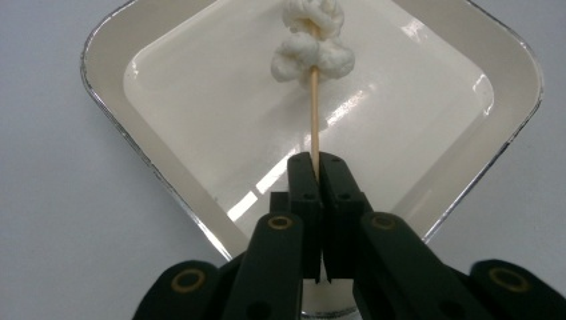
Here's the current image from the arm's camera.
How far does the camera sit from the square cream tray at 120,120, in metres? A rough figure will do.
0.11
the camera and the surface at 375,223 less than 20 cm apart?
yes
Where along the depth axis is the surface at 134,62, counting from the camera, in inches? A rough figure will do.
5
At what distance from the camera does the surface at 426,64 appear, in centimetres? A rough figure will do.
14
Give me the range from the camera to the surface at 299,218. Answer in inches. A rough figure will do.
3
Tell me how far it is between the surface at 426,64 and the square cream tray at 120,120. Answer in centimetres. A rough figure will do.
14
